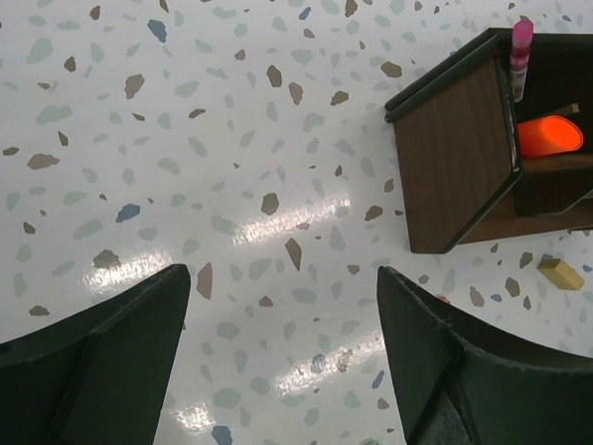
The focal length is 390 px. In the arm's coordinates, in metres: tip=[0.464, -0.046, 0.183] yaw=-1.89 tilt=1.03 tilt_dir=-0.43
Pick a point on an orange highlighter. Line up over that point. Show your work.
Orange highlighter: pixel (551, 134)
Spot straight below the gripper: (251, 276)
Error right in the picture ≈ 0.152 m
Error up in the picture ≈ 0.076 m
Picture right, in the arm's axes = (cos(yaw), sin(yaw)) = (cos(-1.89), sin(-1.89)) = (-0.314, -0.949)
Picture up, in the arm's axes = (-sin(yaw), cos(yaw)) = (0.949, -0.314)
Move = error right · picture right + error up · picture up = 0.152 · (-0.314, -0.949) + 0.076 · (0.949, -0.314) = (0.024, -0.168) m
New position = tip + move = (0.464, -0.046) + (0.024, -0.168) = (0.488, -0.214) m
Length of the move = √(0.024² + (-0.168)²) = 0.170 m
Lined up before the move (within 0.02 m)? 0.170 ≥ 0.02, so no
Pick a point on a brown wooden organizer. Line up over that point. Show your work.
Brown wooden organizer: pixel (472, 191)
Spot straight below the gripper: (251, 276)
Error right in the picture ≈ 0.137 m
Error up in the picture ≈ 0.056 m
Picture right, in the arm's axes = (cos(yaw), sin(yaw)) = (cos(-1.89), sin(-1.89)) = (-0.314, -0.949)
Picture up, in the arm's axes = (-sin(yaw), cos(yaw)) = (0.949, -0.314)
Move = error right · picture right + error up · picture up = 0.137 · (-0.314, -0.949) + 0.056 · (0.949, -0.314) = (0.010, -0.148) m
New position = tip + move = (0.464, -0.046) + (0.010, -0.148) = (0.474, -0.194) m
Length of the move = √(0.010² + (-0.148)²) = 0.148 m
Lined up before the move (within 0.02 m)? 0.148 ≥ 0.02, so no
